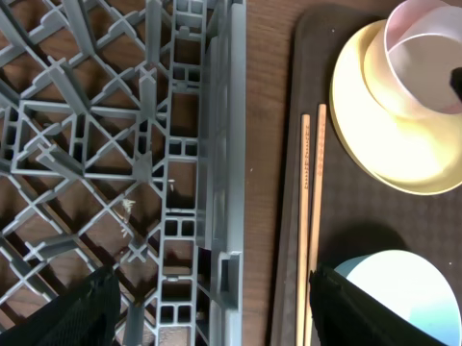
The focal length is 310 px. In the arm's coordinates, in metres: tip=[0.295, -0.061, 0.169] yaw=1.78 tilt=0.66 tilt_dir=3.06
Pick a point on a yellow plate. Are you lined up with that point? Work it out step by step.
Yellow plate: pixel (414, 153)
Where the gripper would land, going straight down: (167, 248)
Error right in the image ≈ 0.251 m
Error up in the image ≈ 0.096 m
Image right, in the arm's axes = (cos(yaw), sin(yaw)) = (cos(1.78), sin(1.78)) = (-0.208, 0.978)
Image up, in the arm's axes = (-sin(yaw), cos(yaw)) = (-0.978, -0.208)
Move = error right × image right + error up × image up = 0.251 × (-0.208, 0.978) + 0.096 × (-0.978, -0.208) = (-0.146, 0.226) m
Target = tip + move = (0.295, -0.061) + (-0.146, 0.226) = (0.149, 0.165) m
Length of the move = √((-0.146)² + 0.226²) = 0.269 m
Lined up (within 0.02 m)? 0.269 ≥ 0.02, so no
